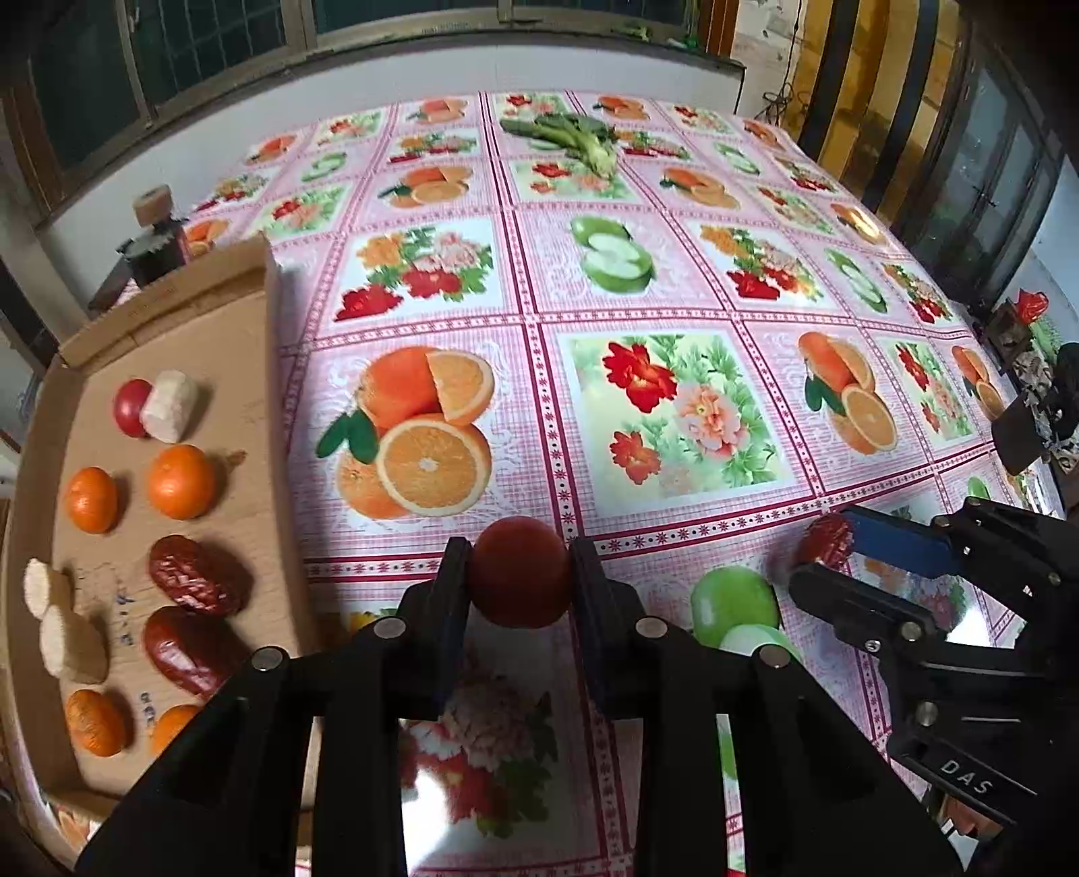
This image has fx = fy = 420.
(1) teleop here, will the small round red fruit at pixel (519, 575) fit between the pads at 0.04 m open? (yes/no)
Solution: Yes
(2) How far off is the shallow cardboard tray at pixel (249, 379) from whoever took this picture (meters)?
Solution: 0.186 m, roughly.
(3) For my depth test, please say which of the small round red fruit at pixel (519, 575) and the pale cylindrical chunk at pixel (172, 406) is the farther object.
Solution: The pale cylindrical chunk is farther.
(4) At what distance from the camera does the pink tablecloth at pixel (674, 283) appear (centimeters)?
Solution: Approximately 23.0 cm.
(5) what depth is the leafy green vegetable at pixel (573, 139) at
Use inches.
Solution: That's 12.9 in.
